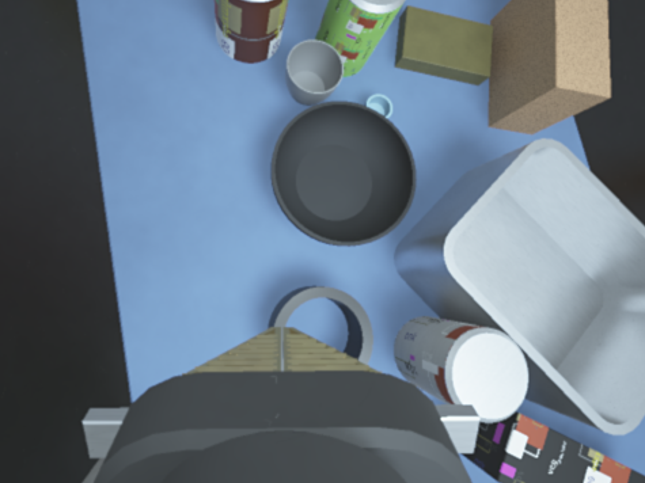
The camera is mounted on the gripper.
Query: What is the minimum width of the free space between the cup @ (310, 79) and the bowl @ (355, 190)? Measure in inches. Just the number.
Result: 0.3
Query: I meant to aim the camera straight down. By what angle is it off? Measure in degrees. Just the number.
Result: 14
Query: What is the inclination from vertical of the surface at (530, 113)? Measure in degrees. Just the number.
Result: 0
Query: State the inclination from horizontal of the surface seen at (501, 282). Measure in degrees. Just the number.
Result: 0
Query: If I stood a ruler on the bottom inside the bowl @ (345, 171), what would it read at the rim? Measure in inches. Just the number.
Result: 1.7
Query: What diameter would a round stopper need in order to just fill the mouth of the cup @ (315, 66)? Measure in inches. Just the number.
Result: 2.2
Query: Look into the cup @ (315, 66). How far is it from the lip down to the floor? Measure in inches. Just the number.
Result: 1.8
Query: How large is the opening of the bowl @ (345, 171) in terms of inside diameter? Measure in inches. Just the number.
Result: 5.7
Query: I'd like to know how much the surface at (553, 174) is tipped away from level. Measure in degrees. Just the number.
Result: 90
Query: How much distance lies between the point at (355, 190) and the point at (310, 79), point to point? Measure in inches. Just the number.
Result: 5.4
